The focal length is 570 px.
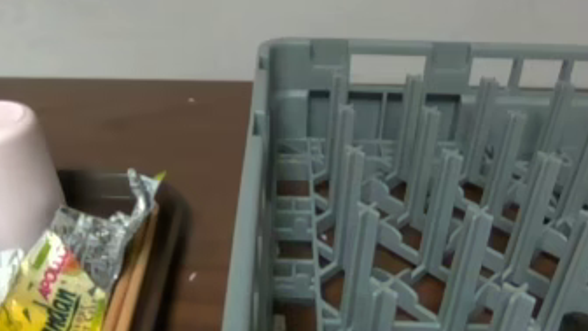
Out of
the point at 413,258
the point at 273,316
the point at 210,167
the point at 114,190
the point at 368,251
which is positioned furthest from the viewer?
the point at 210,167

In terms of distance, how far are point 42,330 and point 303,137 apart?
25.4cm

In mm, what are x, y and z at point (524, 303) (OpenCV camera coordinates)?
(88, 53, 223)

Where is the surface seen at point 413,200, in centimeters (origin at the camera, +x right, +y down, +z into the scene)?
(8.3, 2.4, 40.0)

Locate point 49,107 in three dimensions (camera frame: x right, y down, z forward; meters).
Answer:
(-0.240, -0.057, 0.545)

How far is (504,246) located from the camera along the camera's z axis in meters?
0.389

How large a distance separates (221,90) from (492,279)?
13.62 inches

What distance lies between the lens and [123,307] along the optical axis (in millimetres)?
315

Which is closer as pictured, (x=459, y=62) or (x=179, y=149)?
(x=459, y=62)

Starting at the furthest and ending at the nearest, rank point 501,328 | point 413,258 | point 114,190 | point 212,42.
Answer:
1. point 212,42
2. point 114,190
3. point 413,258
4. point 501,328

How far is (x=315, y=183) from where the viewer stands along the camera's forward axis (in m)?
0.437

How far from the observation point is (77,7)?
565 millimetres

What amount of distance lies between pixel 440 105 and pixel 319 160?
0.337ft

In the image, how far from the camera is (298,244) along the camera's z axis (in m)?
0.374

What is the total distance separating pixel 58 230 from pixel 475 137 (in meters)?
0.305

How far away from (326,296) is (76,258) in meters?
0.147

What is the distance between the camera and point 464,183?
0.451 meters

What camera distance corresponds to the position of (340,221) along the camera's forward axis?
1.250 feet

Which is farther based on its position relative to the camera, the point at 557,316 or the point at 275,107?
the point at 275,107

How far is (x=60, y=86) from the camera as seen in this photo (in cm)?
58.5

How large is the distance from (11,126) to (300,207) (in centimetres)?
19.7

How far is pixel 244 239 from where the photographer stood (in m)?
0.227

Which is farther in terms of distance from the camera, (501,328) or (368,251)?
(368,251)
